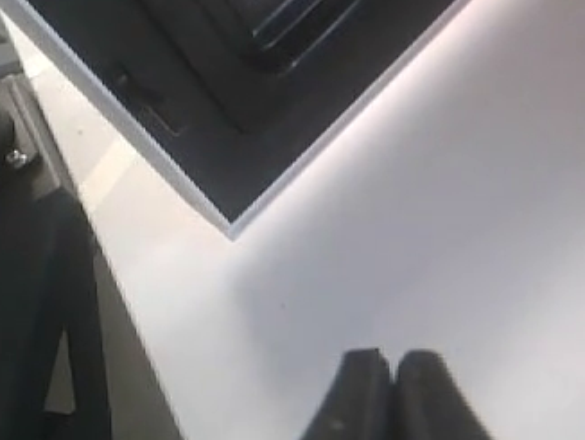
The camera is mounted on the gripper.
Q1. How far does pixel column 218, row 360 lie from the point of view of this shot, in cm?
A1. The camera is 34.8 cm from pixel column 218, row 360.

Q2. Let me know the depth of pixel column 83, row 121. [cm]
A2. Close to 47.8 cm.

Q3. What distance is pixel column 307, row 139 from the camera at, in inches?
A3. Roughly 14.3 in.

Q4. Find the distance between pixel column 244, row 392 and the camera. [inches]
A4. Close to 13.1 in.

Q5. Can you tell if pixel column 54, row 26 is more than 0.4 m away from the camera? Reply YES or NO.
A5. NO.

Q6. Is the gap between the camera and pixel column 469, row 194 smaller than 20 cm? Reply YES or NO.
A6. NO.

